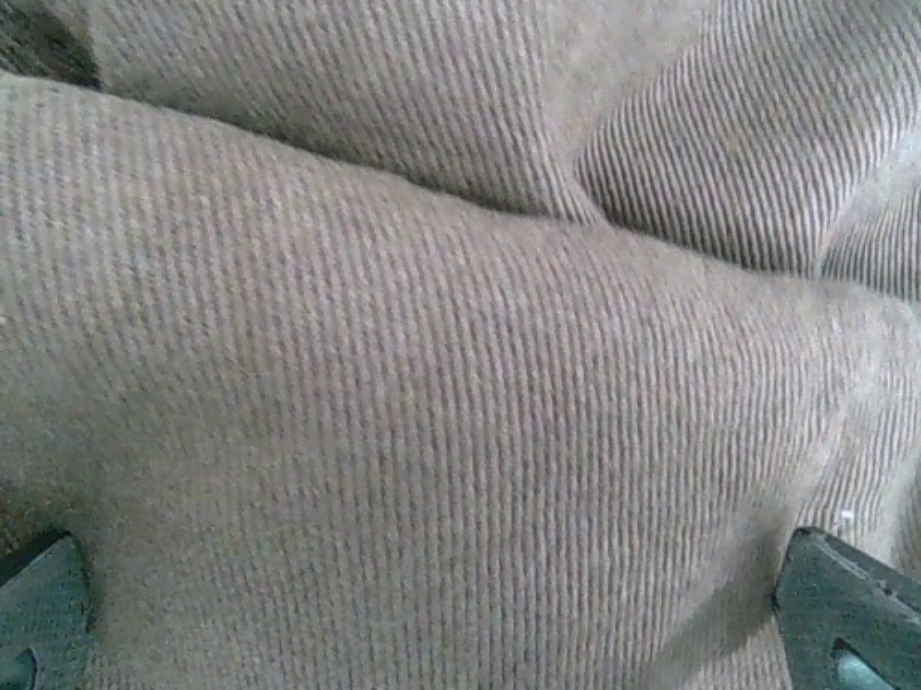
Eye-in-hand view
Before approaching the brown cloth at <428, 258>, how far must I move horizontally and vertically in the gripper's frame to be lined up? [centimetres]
Go 0.1 centimetres to the left and 4.2 centimetres up.
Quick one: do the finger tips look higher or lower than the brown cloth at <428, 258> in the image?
In the image, the finger tips appear lower than the brown cloth at <428, 258>.
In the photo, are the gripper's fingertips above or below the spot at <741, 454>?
In the photo, the gripper's fingertips are below the spot at <741, 454>.
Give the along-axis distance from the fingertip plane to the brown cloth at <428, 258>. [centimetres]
0.6 centimetres more.
